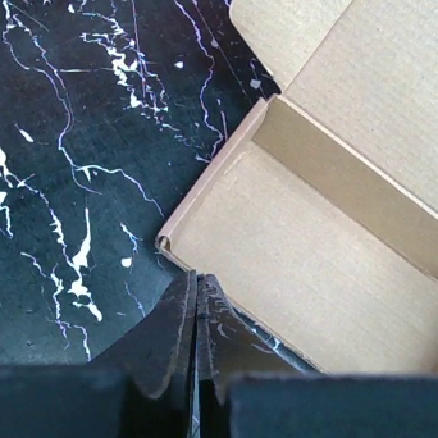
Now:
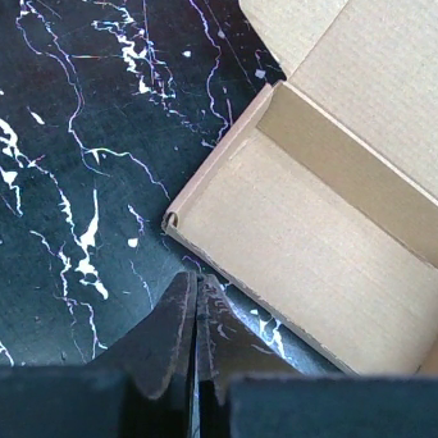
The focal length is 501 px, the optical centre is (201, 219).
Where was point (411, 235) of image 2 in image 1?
[414, 249]
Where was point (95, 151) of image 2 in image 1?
[86, 169]
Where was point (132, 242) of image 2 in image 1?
[126, 262]
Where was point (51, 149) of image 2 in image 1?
[41, 167]
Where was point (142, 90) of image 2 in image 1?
[134, 104]
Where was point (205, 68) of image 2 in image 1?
[198, 79]
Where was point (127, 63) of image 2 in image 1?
[117, 76]
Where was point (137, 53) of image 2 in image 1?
[128, 65]
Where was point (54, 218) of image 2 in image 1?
[45, 239]
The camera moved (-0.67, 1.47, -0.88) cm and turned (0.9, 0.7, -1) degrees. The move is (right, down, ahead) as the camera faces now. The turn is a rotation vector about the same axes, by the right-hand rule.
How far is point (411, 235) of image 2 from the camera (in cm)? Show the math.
Same point in image 1: (414, 249)
Lens distortion: small
With the camera's turn undone = (414, 249) rotated by (-0.9, -0.7, 1) degrees = (406, 260)
Parallax in y = 260 - 235 = 25 px
Pixels from centre = 260 - 219 = 41 px
Depth = (focal length * move down - pixels from centre * move ahead) / parallax = (501 * 1.47 - 41 * (-0.88)) / 25 = (736.47 - (-36.08)) / 25 = 772.55 / 25 = 30.9 cm
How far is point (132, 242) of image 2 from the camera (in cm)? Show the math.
Same point in image 1: (126, 262)
Lens distortion: small
With the camera's turn undone = (126, 262) rotated by (-0.9, -0.7, 1) degrees = (119, 269)
Parallax in y = 269 - 242 = 27 px
Pixels from centre = 269 - 219 = 50 px
Depth = (focal length * move down - pixels from centre * move ahead) / parallax = (501 * 1.47 - 50 * (-0.88)) / 27 = (736.47 - (-44)) / 27 = 780.47 / 27 = 28.9 cm
